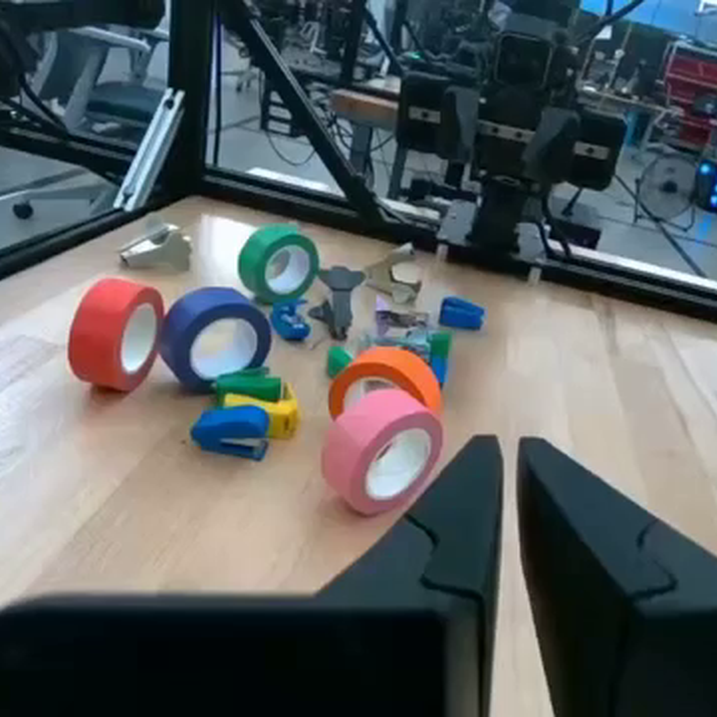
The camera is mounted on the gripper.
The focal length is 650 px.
Q1. Teleop check — nudging the hand 30 centimeters forward, would it still be short of the green roll seen at (277, 259)? Format: JSON
A1. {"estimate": true}

Q2. Compute the lateral displacement of the green roll seen at (277, 259) from the center of the fingertips. Give it in centimetres. Format: JSON Use signs: + is right.
A2. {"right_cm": -15.1}

